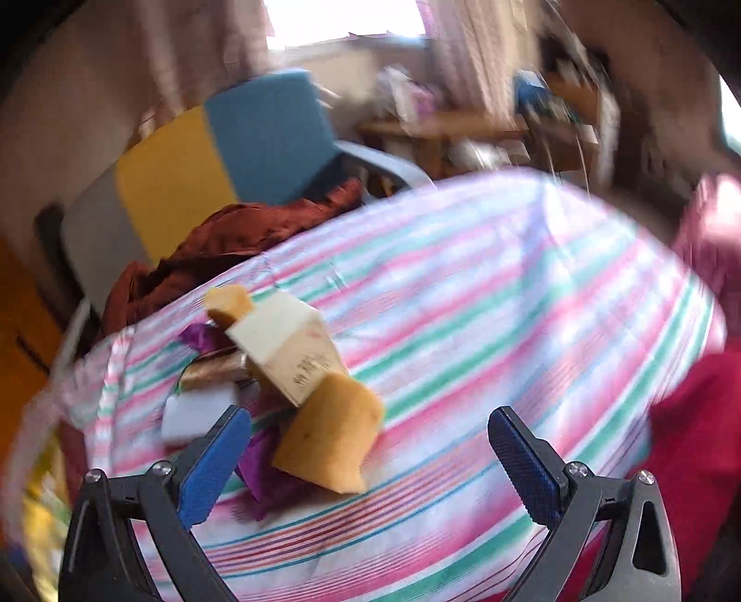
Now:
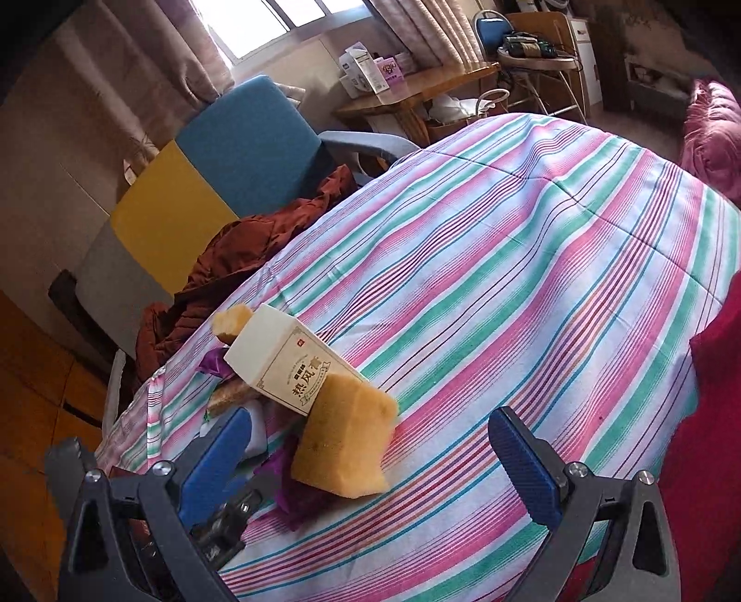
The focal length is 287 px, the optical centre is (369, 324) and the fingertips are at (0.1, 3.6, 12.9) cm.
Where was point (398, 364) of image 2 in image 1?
[388, 378]
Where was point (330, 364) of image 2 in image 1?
[332, 362]
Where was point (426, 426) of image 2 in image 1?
[407, 439]
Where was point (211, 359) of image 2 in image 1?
[195, 332]
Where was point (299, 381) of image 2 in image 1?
[302, 373]
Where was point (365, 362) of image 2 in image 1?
[356, 369]
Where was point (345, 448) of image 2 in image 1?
[338, 443]
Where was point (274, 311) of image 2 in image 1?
[295, 301]
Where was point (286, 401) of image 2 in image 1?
[286, 390]
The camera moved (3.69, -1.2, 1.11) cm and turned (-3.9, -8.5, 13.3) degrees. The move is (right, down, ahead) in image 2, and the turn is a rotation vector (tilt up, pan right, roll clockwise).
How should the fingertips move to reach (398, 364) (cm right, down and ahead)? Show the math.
In image 1: (388, 378)
Lens distortion: small
Without the rotation = (388, 378) rotated by (3.9, 8.5, -13.3) degrees = (441, 348)
Disparity in x = 441 − 398 = 43 px
Pixels from centre = 441 − 369 = 72 px
Depth = (focal length × move right − pixels from centre × move ahead) / disparity = (287 × 3.69 − 72 × 1.11) / 43 = (1059.03 − 79.92) / 43 = 979.11 / 43 = 22.8 cm
Right of the camera = (x − centre x) × depth / focal length = (398 − 369) × 22.8 / 287 = 2.3 cm
Down from the camera = (y − centre y) × depth / focal length = (364 − 324) × 22.8 / 287 = 3.2 cm
Offset = (right, down, depth) − fingertips = (2.3, 3.2, 22.8) − (0.1, 3.6, 12.9) = (2.2, -0.4, 9.9) cm
Between the fingers? no
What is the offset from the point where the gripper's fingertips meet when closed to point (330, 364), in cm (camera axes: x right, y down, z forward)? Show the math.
In image 1: (332, 362)
Lens distortion: small
Without the rotation = (332, 362) rotated by (3.9, 8.5, -13.3) degrees = (382, 345)
Disparity in x = 382 − 330 = 52 px
Pixels from centre = 382 − 369 = 13 px
Depth = (focal length × move right − pixels from centre × move ahead) / disparity = (287 × 3.69 − 13 × 1.11) / 52 = (1059.03 − 14.43) / 52 = 1044.6 / 52 = 20.1 cm
Right of the camera = (x − centre x) × depth / focal length = (330 − 369) × 20.1 / 287 = -2.7 cm
Down from the camera = (y − centre y) × depth / focal length = (364 − 324) × 20.1 / 287 = 2.8 cm
Offset = (right, down, depth) − fingertips = (-2.7, 2.8, 20.1) − (0.1, 3.6, 12.9) = (-2.8, -0.8, 7.2) cm
Between the fingers? no
